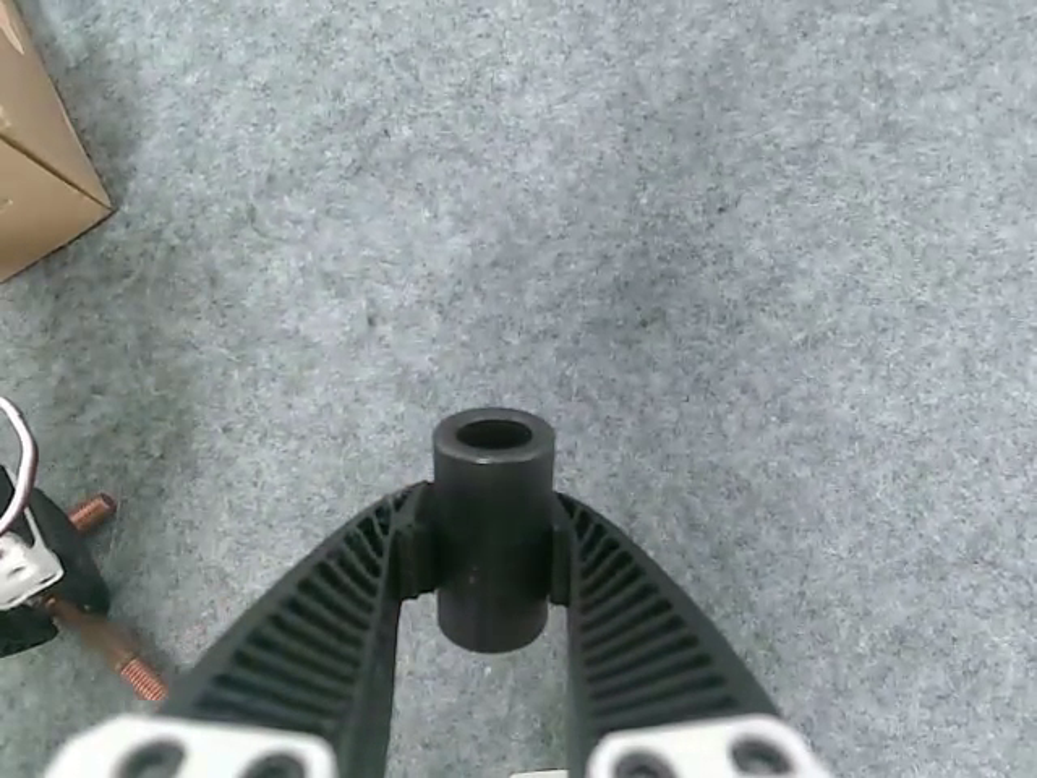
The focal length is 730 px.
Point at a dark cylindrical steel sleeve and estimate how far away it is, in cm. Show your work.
Location: (480, 538)
Edge pixels: (436, 530), (550, 530)
Apparent size = 550 − 436 = 114 px
Physical size ≈ 1.8 cm
Depth = focal length × physical size / apparent size = 730 × 1.8 / 114 = 11.5 cm
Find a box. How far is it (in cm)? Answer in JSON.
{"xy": [52, 193], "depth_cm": 28.4}
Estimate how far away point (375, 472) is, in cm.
27.9
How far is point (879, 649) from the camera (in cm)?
25.0
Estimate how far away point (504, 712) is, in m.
0.26
